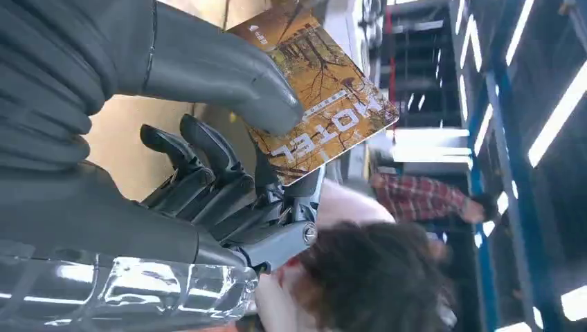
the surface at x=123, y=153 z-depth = 422mm
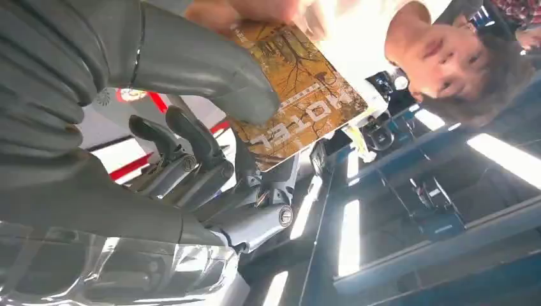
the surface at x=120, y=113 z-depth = 1282mm
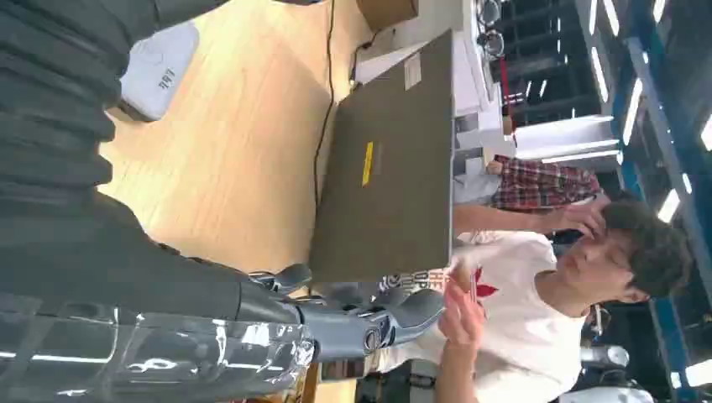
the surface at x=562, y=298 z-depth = 786mm
